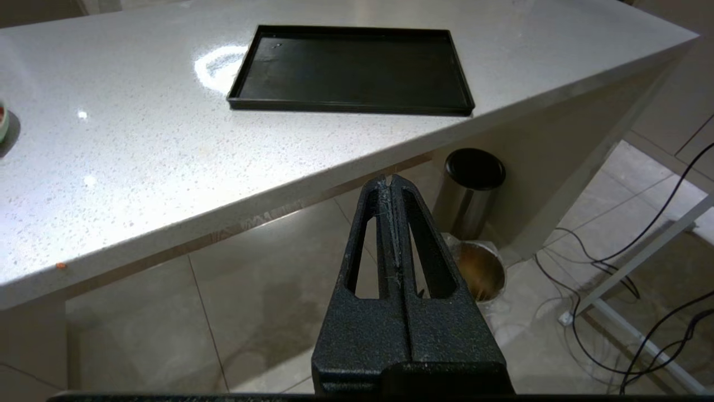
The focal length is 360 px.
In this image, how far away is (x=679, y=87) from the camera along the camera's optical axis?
62.52 inches

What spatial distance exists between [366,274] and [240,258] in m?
0.47

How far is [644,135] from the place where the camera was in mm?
1777

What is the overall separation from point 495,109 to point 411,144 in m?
0.16

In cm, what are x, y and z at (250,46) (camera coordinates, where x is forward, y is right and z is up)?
(61.0, -18.3, 27.1)

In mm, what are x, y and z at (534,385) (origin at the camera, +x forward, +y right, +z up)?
(1100, 532, -542)

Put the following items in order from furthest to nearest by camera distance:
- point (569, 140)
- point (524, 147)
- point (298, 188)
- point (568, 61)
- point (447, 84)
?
point (524, 147) > point (569, 140) > point (568, 61) > point (447, 84) > point (298, 188)

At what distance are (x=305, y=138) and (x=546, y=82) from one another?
0.43m

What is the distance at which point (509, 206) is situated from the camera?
135.2 cm

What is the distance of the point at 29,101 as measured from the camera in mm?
524

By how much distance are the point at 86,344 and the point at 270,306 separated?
0.57 meters

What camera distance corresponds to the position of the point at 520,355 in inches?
45.42

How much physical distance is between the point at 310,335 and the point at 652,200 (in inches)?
61.90

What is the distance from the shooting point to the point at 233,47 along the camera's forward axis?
64.2cm

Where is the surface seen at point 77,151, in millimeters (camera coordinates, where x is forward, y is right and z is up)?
(459, -359, 70)

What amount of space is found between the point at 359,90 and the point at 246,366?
3.015 ft

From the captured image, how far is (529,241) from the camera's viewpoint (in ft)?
4.37

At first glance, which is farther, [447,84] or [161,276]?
[161,276]

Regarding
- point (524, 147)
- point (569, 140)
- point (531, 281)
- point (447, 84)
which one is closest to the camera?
point (447, 84)

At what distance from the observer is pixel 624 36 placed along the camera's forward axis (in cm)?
74.6

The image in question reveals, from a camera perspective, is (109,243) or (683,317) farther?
(683,317)

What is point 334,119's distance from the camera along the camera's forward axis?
20.37 inches
